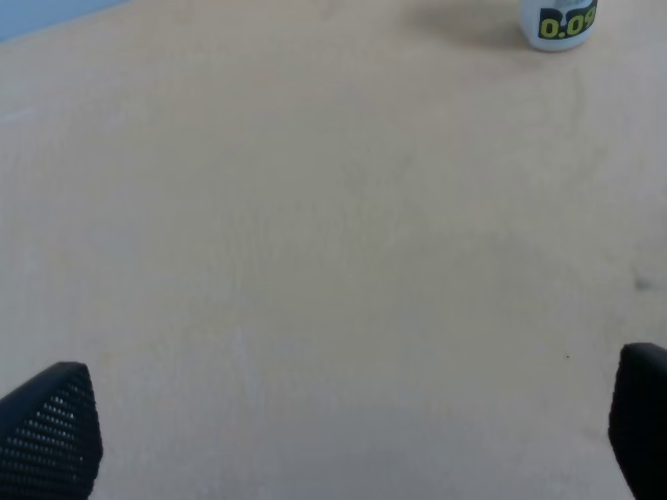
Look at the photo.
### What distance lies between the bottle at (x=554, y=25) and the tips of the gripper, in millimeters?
431 millimeters

